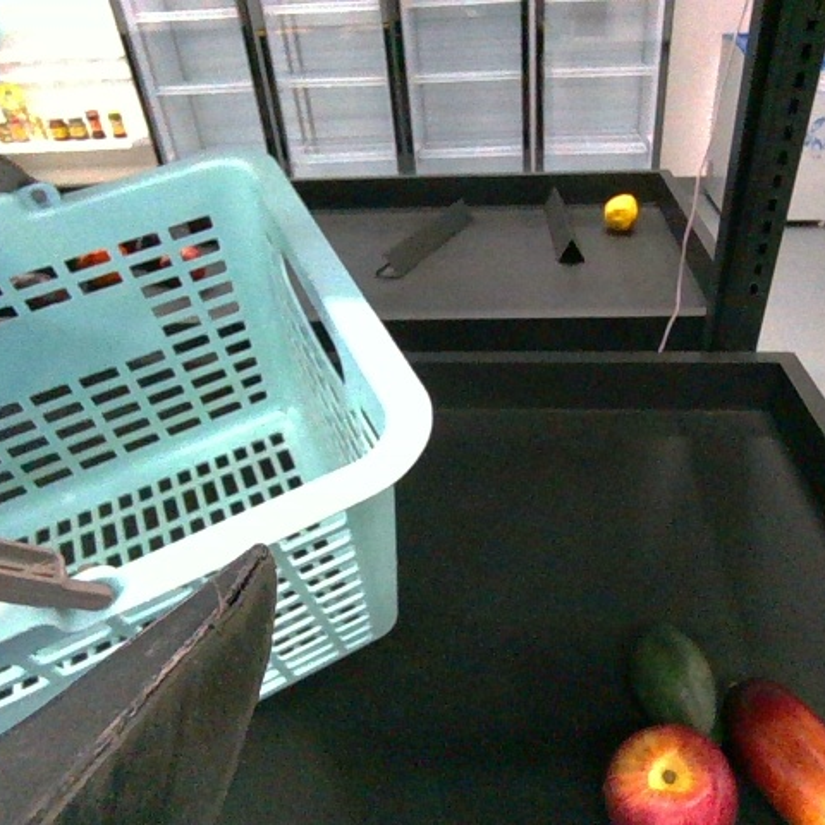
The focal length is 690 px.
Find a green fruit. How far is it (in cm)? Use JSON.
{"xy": [676, 676], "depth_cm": 48.8}
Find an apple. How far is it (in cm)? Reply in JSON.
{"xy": [667, 779], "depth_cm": 41.0}
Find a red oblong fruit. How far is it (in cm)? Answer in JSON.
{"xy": [803, 757], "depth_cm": 43.2}
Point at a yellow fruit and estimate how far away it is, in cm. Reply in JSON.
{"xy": [621, 213], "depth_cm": 135.3}
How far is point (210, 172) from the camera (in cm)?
40.4
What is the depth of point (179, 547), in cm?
22.6
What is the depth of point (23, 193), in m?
0.372
